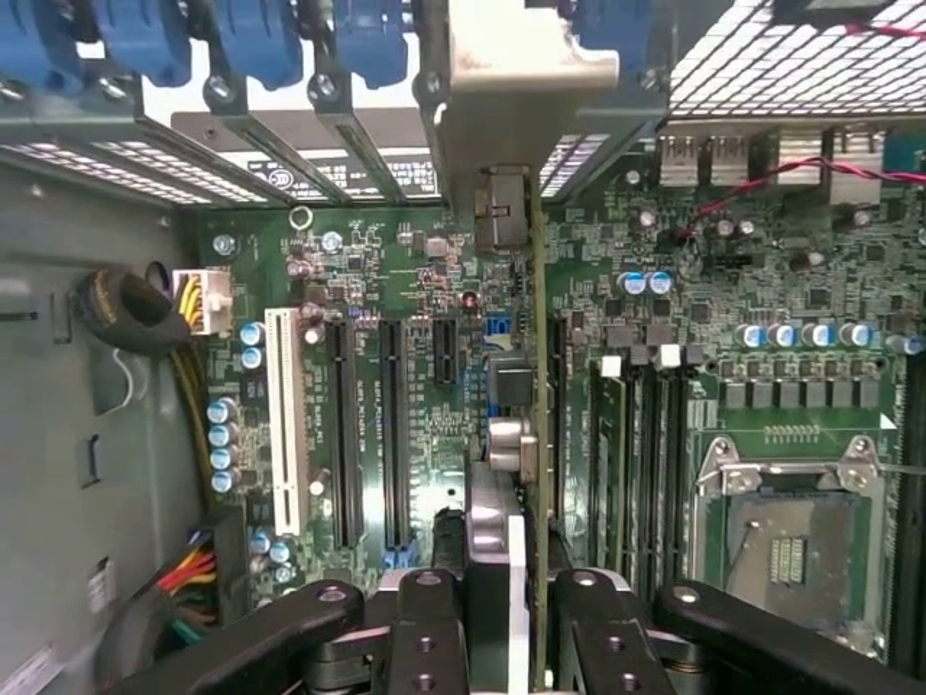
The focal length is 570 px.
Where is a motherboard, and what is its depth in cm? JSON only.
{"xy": [725, 354], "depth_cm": 22.1}
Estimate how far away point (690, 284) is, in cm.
21.8
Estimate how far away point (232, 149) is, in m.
0.138
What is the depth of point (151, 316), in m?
0.180
